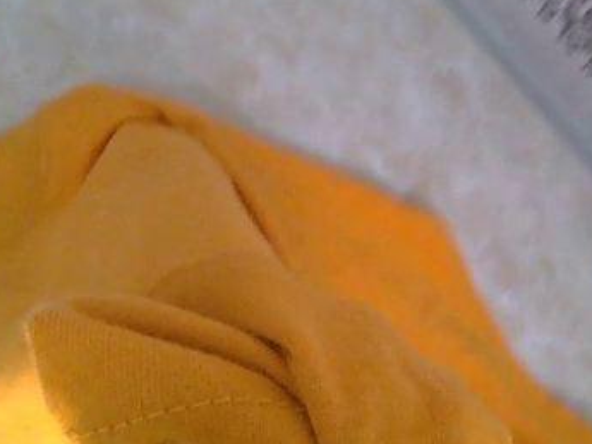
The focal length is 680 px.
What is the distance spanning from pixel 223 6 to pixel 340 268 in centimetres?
17.8

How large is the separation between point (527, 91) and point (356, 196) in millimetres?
221

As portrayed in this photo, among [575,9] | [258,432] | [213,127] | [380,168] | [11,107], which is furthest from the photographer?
[575,9]

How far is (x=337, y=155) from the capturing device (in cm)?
43.9

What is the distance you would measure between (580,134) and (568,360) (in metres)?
0.199

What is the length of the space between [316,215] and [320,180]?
23mm

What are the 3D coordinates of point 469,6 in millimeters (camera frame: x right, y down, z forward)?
(140, -174, 540)

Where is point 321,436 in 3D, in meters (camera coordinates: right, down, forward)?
(0.003, 0.025, 0.079)

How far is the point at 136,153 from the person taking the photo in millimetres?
330

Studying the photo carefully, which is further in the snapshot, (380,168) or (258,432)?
(380,168)

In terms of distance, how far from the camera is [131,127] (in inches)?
13.81

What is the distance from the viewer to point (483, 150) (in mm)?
509

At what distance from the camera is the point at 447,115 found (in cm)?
49.8

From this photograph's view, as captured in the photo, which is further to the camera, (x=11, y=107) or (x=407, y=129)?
(x=407, y=129)

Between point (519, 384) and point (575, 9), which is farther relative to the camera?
point (575, 9)

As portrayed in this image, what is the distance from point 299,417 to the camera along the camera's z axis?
0.082 metres

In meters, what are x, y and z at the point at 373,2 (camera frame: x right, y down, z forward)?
(0.056, -0.158, 0.487)

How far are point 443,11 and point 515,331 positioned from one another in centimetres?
25.1

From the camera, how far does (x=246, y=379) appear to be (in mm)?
84

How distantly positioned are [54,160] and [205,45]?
0.427 feet

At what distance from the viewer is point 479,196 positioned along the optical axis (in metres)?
0.495

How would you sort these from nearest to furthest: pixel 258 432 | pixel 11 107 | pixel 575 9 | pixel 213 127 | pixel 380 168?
pixel 258 432 → pixel 11 107 → pixel 213 127 → pixel 380 168 → pixel 575 9

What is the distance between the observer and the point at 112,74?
1.231 feet
